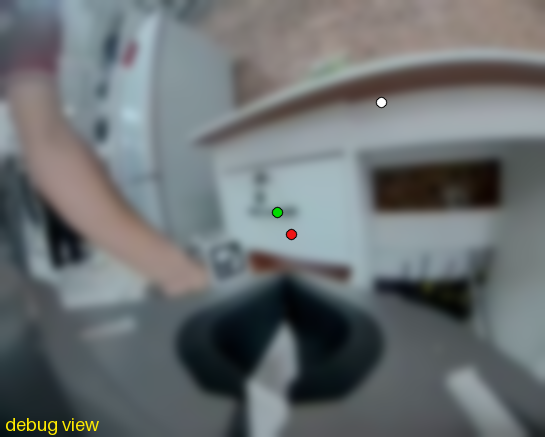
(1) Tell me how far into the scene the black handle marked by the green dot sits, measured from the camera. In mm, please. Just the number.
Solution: 317
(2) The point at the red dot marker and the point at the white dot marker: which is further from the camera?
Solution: point at the red dot marker
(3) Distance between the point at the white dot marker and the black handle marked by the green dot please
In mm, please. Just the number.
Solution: 253
